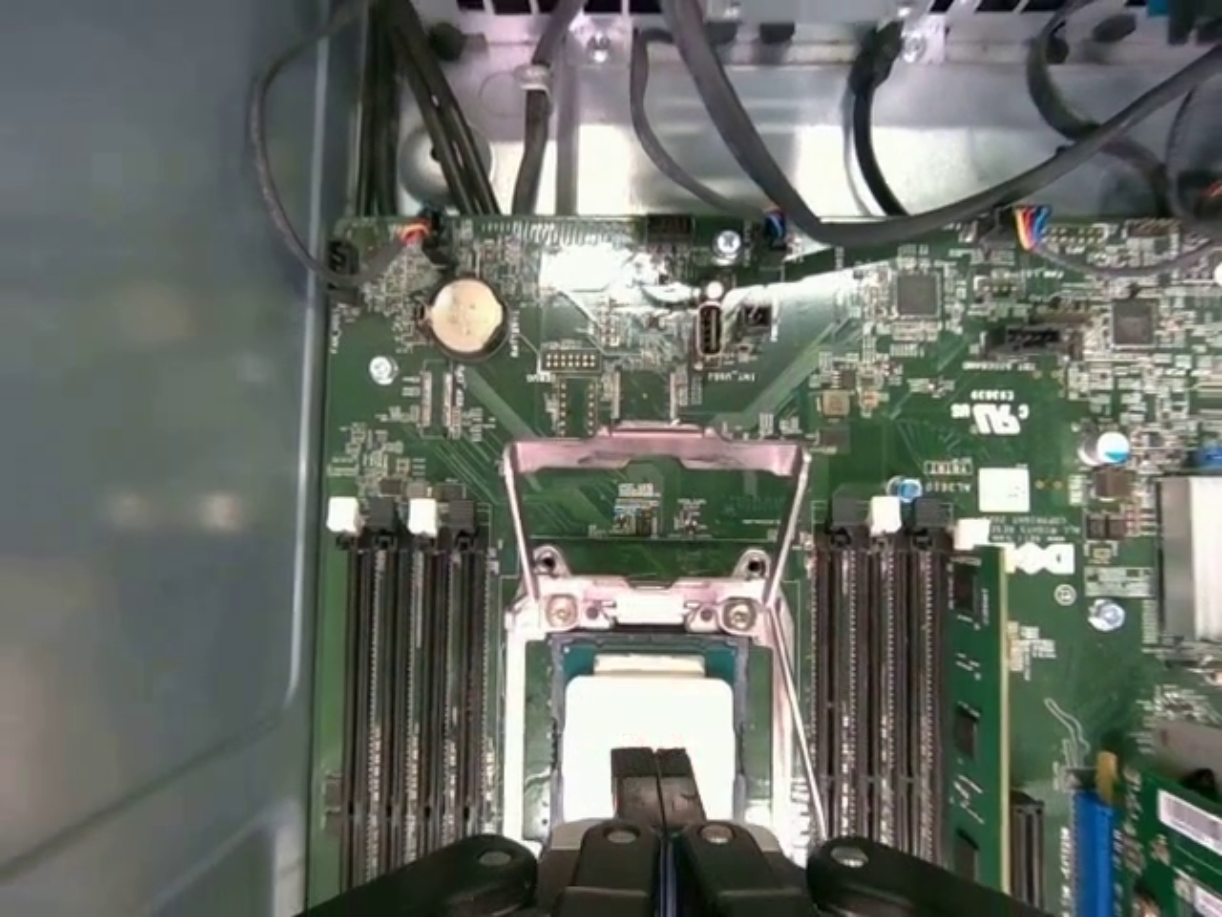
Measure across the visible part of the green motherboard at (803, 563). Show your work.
Actual size ~ 22.4 cm
Opposite edges: (322, 556), (1160, 569)
Size in the image = sqrt((1160 - 322)**2 + (569 - 556)**2) = 838 px
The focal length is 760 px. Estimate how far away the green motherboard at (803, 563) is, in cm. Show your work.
Distance = focal length * actual size / size in the image = 760 * 22.4 / 838 = 20.3 cm
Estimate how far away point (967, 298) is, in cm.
20.5
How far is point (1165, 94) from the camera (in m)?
0.187
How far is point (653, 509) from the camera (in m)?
0.204
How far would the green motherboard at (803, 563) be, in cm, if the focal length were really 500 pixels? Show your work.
Distance = focal length * actual size / size in the image = 500 * 22.4 / 838 = 13.4 cm
